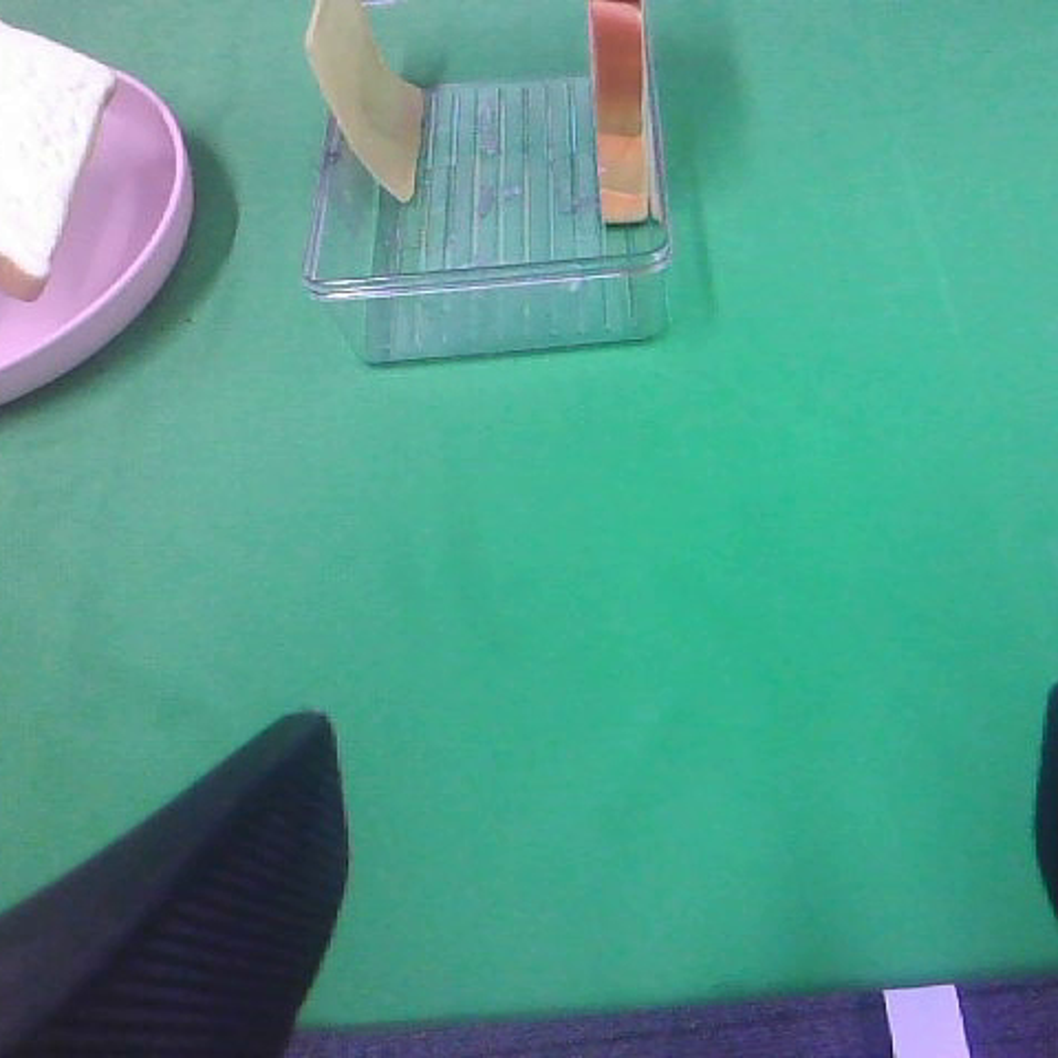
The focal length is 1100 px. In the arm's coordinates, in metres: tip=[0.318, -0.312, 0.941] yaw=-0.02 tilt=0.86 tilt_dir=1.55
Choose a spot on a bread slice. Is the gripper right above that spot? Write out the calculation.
Bread slice: pixel (38, 93)
Where the gripper would land: (655, 968)
Gap right in the picture ≈ -0.242 m
Gap up in the picture ≈ 0.317 m
Picture right, in the arm's axes = (cos(yaw), sin(yaw)) = (cos(-0.02), sin(-0.02)) = (1.000, -0.020)
Picture up, in the arm's axes = (-sin(yaw), cos(yaw)) = (0.020, 1.000)
Move = gap right * picture right + gap up * picture up = -0.242 * (1.000, -0.020) + 0.317 * (0.020, 1.000) = (-0.236, 0.322) m
Goal = tip + move = (0.318, -0.312) + (-0.236, 0.322) = (0.082, 0.010) m
Length of the move = sqrt((-0.236)^2 + 0.322^2) = 0.399 m
Lined up (within 0.02 m)? 0.399 >= 0.02, so no
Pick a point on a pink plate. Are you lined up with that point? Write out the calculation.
Pink plate: pixel (131, 210)
Where the gripper would land: (655, 968)
Gap right in the picture ≈ -0.223 m
Gap up in the picture ≈ 0.303 m
Picture right, in the arm's axes = (cos(yaw), sin(yaw)) = (cos(-0.02), sin(-0.02)) = (1.000, -0.020)
Picture up, in the arm's axes = (-sin(yaw), cos(yaw)) = (0.020, 1.000)
Move = gap right * picture right + gap up * picture up = -0.223 * (1.000, -0.020) + 0.303 * (0.020, 1.000) = (-0.217, 0.307) m
Goal = tip + move = (0.318, -0.312) + (-0.217, 0.307) = (0.101, -0.005) m
Length of the move = sqrt((-0.217)^2 + 0.307^2) = 0.376 m
Lined up (within 0.02 m)? 0.376 >= 0.02, so no
